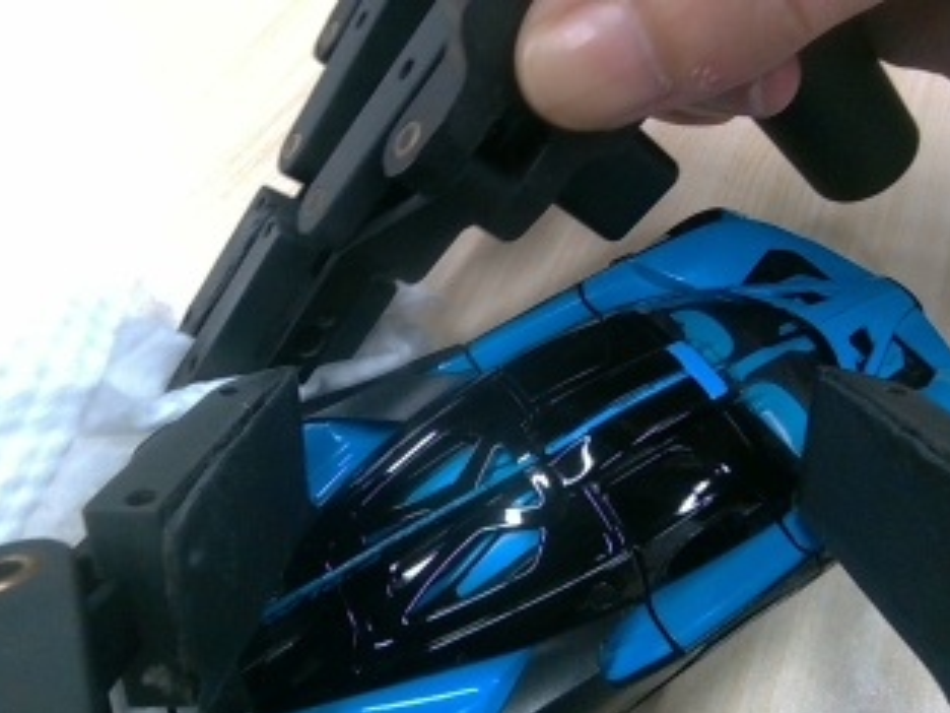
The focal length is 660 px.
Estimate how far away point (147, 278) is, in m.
0.160
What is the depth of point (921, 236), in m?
0.167
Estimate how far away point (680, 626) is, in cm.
9.3
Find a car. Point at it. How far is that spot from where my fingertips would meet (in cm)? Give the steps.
Where the fingertips would meet: pixel (547, 410), depth ≈ 11.4 cm
Car: pixel (555, 531), depth ≈ 9.2 cm
Forward = object depth - fingertip depth = 9.2 - 11.4 = -2.2 cm
Right of the fingertips ≈ -0.1 cm
Down from the fingertips ≈ 1.6 cm
Distance = sqrt(forward^2 + right^2 + down^2) = sqrt((-2.2)^2 + (-0.1)^2 + 1.6^2) = 2.7 cm
